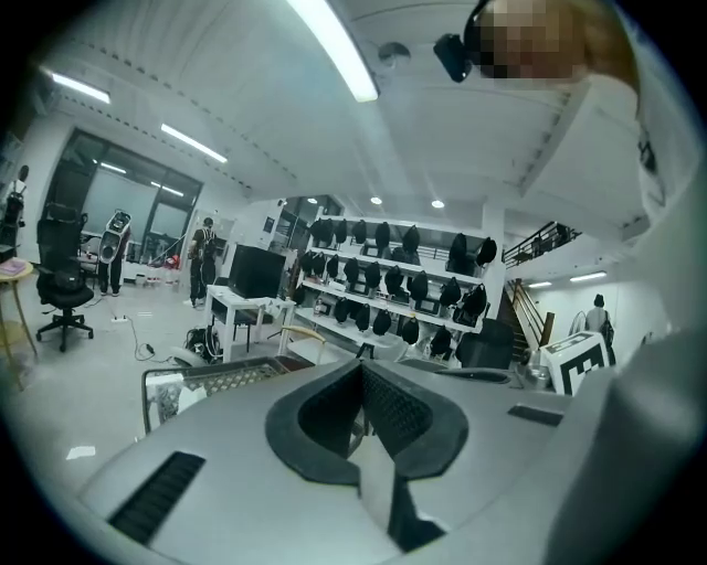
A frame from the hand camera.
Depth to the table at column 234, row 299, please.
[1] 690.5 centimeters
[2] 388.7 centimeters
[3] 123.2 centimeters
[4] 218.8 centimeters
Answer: [3] 123.2 centimeters
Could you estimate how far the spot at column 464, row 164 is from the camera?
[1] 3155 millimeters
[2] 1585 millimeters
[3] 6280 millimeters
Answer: [2] 1585 millimeters
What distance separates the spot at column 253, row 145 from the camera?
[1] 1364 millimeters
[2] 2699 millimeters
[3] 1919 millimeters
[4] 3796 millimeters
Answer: [3] 1919 millimeters
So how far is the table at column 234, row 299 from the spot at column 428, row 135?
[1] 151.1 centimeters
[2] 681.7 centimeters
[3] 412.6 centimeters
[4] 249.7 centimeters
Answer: [4] 249.7 centimeters
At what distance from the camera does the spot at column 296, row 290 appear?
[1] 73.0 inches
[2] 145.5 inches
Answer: [1] 73.0 inches
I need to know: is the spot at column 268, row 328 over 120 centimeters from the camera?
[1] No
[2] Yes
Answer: [2] Yes
